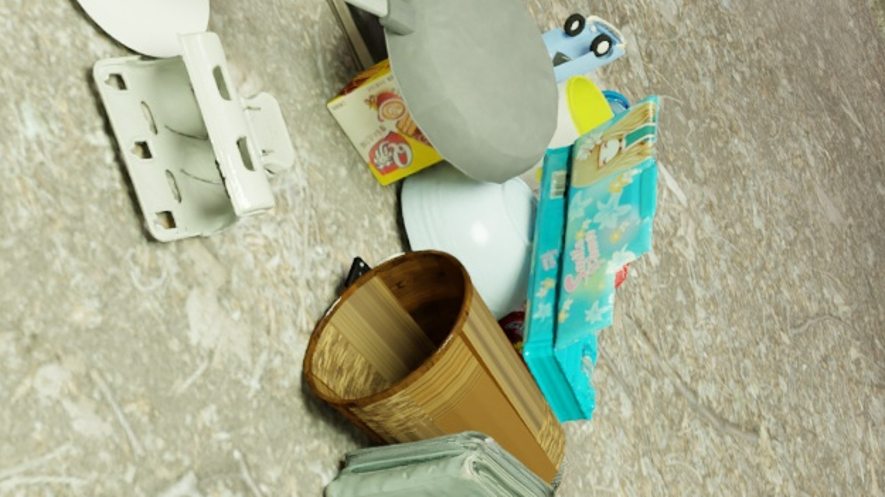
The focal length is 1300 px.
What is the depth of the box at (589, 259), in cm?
101.4
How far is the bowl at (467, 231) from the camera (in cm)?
107.7
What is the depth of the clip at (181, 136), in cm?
85.6
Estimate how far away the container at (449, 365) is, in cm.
92.2
